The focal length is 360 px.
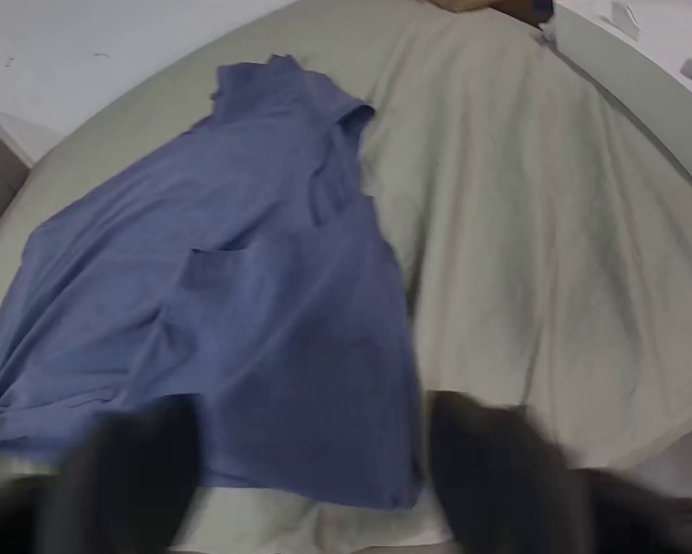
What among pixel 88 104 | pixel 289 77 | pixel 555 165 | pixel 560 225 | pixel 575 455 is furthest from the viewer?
pixel 88 104

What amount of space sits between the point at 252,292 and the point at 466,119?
9.73 inches

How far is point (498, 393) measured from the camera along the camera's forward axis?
0.178 meters

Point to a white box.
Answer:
(669, 89)

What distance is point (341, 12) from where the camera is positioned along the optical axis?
0.628 m

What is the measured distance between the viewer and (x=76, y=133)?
0.918 meters

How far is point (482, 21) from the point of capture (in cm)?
42.2

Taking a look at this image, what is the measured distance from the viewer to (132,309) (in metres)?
0.286

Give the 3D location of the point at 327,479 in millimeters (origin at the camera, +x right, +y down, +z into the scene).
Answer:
(-7, 106, 168)

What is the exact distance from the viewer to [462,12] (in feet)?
1.530

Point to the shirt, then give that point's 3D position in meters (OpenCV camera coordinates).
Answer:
(214, 286), at (-0.105, 0.008, 0.273)

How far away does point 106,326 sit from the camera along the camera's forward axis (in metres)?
0.284

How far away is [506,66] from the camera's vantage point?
1.104 feet

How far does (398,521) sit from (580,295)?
0.163 m

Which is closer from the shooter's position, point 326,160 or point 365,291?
point 365,291

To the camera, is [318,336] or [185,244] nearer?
[318,336]

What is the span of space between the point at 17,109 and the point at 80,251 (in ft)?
3.888

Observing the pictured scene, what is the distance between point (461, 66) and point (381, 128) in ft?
0.482

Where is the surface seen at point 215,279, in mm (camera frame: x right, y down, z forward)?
(-105, 3, 277)
